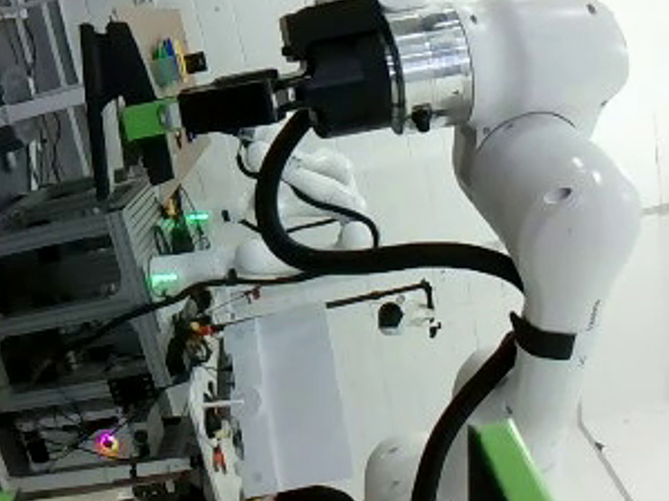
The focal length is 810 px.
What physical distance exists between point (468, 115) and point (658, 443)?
4.415 metres

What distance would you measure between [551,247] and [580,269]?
26mm

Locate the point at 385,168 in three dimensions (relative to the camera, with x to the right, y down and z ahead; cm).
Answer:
(27.7, -43.0, 429.3)

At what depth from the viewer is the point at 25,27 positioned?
3.668m

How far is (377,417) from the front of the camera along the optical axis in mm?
4508

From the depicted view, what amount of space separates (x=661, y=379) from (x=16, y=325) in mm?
3777

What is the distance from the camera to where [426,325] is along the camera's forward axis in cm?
397.3

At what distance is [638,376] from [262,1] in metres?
3.081

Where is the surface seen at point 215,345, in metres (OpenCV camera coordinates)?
(-0.405, 0.329, 2.771)

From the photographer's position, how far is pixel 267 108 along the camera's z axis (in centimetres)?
49.0

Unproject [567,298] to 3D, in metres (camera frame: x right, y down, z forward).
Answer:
(0.159, 0.032, 0.539)

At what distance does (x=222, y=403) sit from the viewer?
257.7 centimetres

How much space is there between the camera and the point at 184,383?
2.497 metres

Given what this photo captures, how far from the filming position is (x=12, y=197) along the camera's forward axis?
3.101 metres

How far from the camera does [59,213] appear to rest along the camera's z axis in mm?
2527

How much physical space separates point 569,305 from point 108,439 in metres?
2.476

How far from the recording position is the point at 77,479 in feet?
8.746
